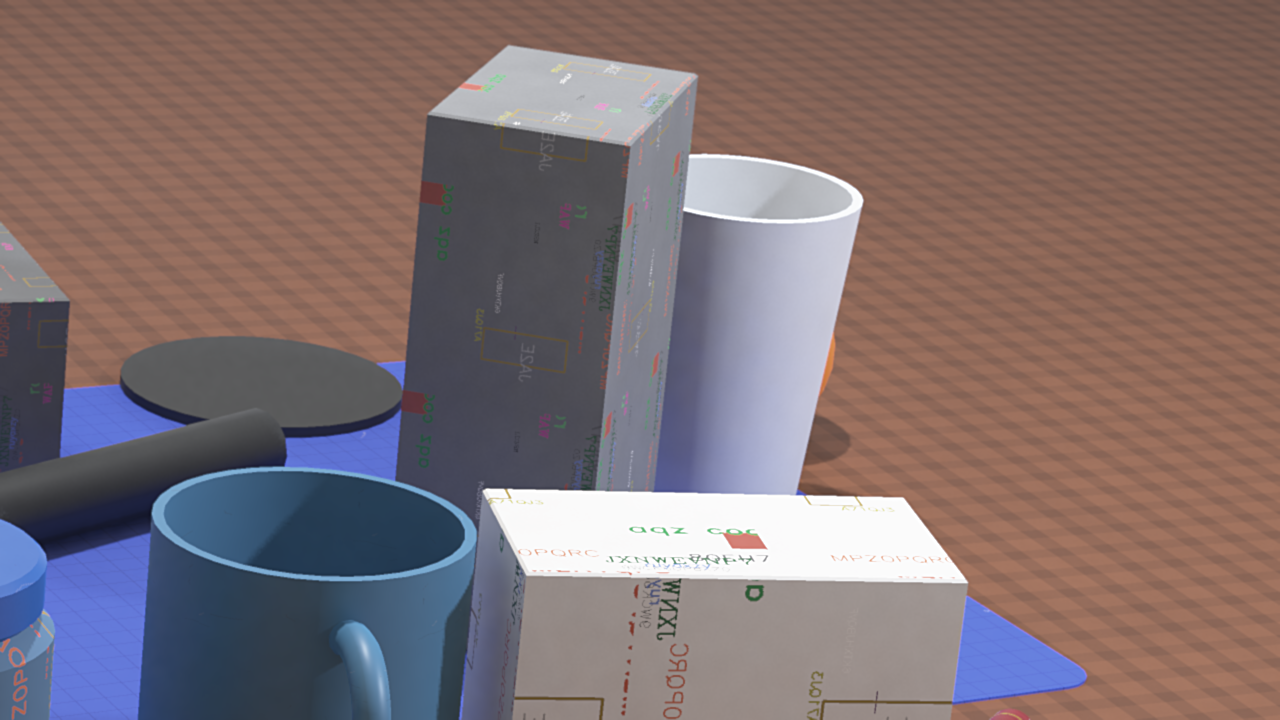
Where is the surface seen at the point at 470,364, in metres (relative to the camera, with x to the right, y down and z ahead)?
(-0.049, 0.001, 1.309)

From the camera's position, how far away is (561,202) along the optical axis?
1.289 meters

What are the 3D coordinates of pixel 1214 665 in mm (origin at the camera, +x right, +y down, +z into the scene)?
(177, 94, 1389)

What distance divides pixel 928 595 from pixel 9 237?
16.27 inches

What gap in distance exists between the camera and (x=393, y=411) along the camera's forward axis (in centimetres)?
153.3

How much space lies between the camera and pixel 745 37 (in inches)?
83.42

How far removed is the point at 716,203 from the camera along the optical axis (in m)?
1.472

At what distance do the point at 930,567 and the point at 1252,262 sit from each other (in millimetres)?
656

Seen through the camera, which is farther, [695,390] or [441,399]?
[695,390]

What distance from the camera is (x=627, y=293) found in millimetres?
1311

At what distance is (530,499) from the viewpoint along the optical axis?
48.29 inches

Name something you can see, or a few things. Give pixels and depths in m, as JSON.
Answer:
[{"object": "cup", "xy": [751, 323], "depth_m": 1.414}]

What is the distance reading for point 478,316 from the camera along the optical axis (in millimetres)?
1304

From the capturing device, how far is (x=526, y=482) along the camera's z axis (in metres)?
1.315

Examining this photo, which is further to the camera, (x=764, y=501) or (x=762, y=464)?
(x=762, y=464)

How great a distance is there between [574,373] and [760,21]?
2.854 ft

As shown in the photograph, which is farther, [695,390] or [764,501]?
[695,390]

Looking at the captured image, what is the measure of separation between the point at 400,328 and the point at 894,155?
37.1 cm
